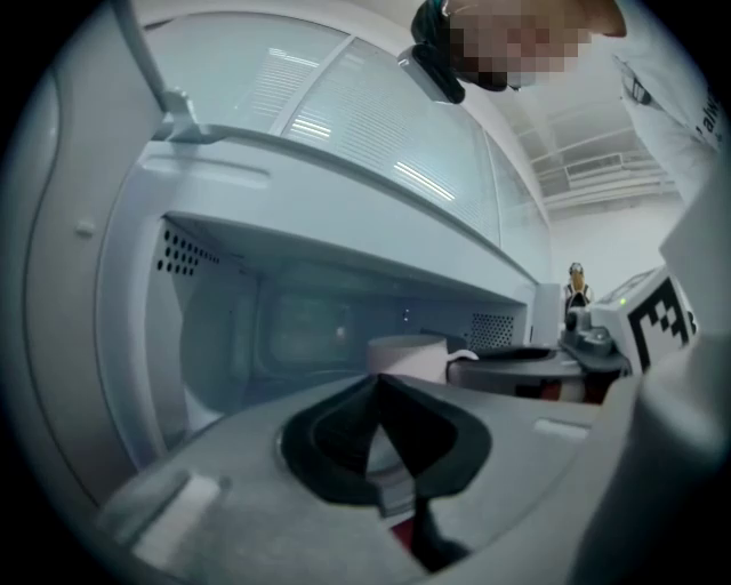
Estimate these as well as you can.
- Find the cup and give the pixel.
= x=410, y=357
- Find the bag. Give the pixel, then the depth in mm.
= Bag not visible.
